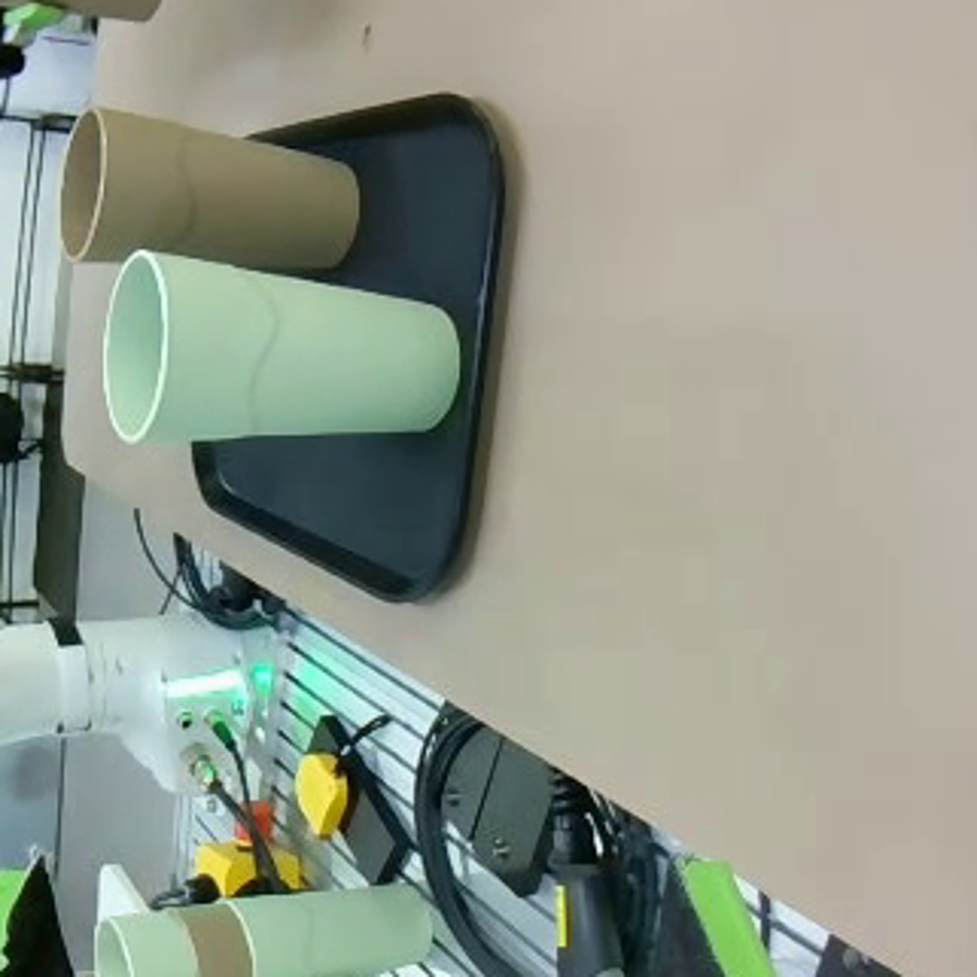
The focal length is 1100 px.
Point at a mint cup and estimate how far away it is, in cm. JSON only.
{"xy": [223, 351], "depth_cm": 46.0}
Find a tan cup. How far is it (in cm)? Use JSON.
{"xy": [150, 184], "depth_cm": 54.1}
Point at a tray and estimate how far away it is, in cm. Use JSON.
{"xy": [372, 509], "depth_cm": 61.1}
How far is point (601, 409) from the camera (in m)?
0.452
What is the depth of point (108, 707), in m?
1.029
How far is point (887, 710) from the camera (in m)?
0.334
